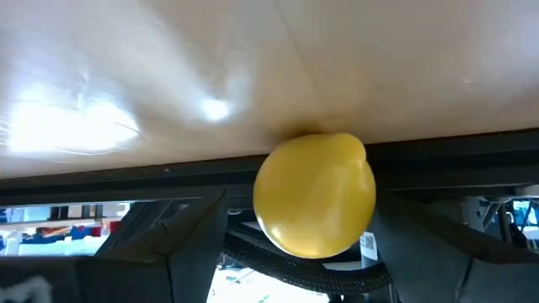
how much to nudge the hand left or right for the yellow lemon at (316, 204)
Tell me briefly.

About 0.5 cm to the right.

